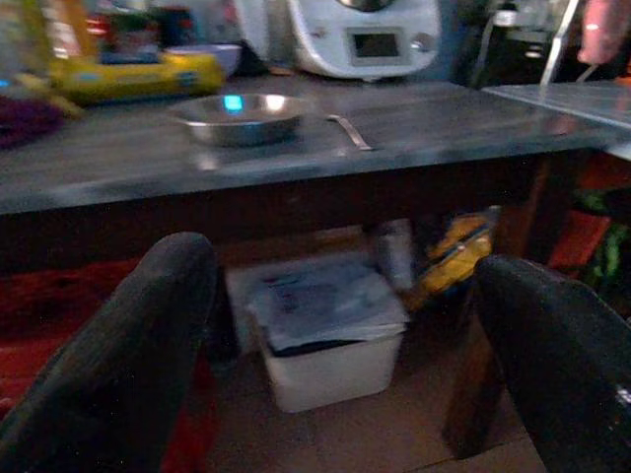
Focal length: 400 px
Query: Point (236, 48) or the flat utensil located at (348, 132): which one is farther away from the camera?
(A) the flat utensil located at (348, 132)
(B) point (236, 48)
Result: B
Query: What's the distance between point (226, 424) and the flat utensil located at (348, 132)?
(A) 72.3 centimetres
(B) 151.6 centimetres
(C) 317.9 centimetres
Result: A
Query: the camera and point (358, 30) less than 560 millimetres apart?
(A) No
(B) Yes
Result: A
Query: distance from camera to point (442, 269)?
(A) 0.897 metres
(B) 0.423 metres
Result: A
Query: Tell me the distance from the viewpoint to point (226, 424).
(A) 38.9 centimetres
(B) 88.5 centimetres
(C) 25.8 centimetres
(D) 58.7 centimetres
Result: B
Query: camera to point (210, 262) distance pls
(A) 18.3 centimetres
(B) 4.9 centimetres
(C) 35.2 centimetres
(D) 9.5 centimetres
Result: D
